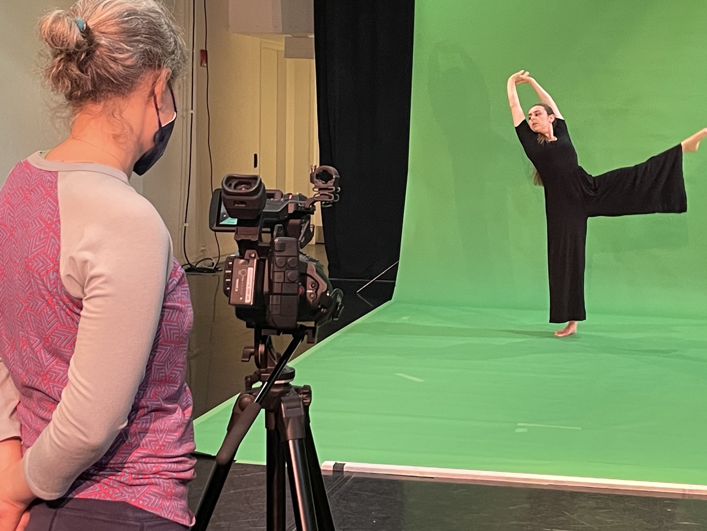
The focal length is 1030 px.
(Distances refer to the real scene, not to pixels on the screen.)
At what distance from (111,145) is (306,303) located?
0.38m

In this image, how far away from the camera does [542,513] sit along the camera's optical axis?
293 centimetres

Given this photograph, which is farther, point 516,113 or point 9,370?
point 516,113

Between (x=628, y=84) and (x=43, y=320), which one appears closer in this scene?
(x=43, y=320)

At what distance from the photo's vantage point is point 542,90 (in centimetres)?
589

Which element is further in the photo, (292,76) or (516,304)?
(292,76)

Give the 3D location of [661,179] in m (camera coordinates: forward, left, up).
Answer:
(5.86, -1.78, 0.50)

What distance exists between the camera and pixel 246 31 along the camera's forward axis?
876 centimetres

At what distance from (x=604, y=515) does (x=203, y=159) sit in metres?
6.61

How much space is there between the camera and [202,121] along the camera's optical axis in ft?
29.2

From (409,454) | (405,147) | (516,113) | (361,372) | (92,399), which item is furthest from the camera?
(405,147)

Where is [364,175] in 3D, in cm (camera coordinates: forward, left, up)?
(821, -9, 71)

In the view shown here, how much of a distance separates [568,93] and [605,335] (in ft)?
5.60

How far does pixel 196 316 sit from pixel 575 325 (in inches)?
89.3

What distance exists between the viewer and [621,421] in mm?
3918

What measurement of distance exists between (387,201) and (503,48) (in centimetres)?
189

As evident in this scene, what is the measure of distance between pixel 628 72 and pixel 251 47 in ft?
14.5

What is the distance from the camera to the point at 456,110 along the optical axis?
22.1 ft

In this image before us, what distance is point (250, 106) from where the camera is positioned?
9.97 meters

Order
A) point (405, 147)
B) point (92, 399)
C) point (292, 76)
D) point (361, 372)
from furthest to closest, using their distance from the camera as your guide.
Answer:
1. point (292, 76)
2. point (405, 147)
3. point (361, 372)
4. point (92, 399)

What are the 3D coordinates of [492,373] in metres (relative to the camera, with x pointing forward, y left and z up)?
(4.75, -0.64, -0.50)

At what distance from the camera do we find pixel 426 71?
266 inches

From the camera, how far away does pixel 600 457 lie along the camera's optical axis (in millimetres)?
3444
